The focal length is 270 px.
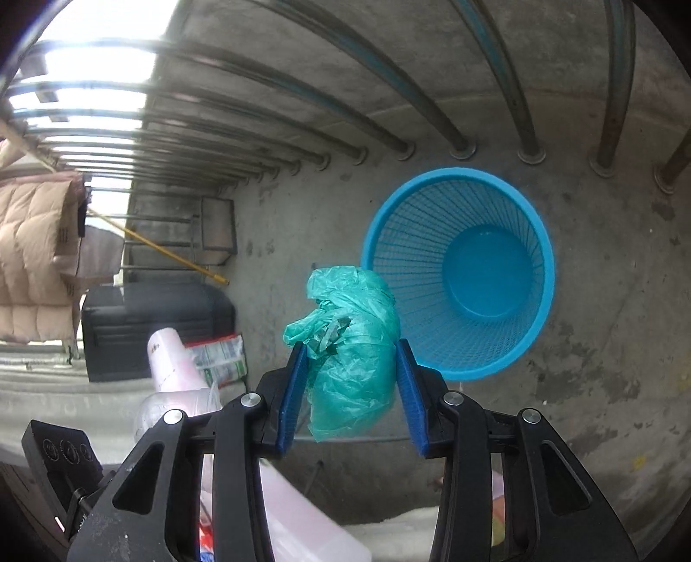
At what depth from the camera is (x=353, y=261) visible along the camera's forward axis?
64.7 cm

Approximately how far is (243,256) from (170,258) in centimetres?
68.9

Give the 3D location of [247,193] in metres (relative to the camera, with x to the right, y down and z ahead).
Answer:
(-0.462, -0.403, 1.070)

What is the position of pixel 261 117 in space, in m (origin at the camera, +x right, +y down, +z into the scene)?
(-0.174, -0.320, 0.419)

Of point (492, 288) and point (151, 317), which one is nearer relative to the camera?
point (492, 288)

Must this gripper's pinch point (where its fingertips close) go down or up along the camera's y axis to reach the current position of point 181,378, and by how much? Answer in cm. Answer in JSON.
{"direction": "down", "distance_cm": 14.8}

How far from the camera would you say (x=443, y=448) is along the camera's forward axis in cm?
6.5

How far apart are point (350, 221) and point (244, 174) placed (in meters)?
0.696

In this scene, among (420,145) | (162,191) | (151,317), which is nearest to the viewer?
(420,145)

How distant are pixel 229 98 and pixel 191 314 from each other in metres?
0.950

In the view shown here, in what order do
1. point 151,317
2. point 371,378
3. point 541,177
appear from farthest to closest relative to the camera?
1. point 151,317
2. point 541,177
3. point 371,378

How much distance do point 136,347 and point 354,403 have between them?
1186 mm

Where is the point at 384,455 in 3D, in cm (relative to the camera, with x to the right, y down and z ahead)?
(8.3, 43.3, 57.3)

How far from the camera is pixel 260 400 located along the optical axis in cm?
7.7

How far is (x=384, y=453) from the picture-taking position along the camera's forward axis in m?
0.573

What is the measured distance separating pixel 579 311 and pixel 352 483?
0.749 m

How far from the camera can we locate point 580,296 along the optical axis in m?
0.308

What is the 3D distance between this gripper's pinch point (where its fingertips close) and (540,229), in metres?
0.214

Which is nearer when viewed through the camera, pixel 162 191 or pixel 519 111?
pixel 519 111

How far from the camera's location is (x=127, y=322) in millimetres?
795

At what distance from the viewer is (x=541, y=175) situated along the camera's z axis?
34.6cm

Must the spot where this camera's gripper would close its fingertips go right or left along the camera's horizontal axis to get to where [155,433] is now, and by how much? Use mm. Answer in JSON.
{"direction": "left", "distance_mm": 62}

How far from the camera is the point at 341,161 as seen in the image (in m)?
0.673

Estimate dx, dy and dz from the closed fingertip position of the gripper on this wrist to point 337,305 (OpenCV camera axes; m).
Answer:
(-0.009, -0.025, 0.010)

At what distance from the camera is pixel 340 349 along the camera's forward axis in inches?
4.88

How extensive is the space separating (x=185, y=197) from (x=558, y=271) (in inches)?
69.32

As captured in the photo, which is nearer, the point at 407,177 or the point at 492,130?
the point at 492,130
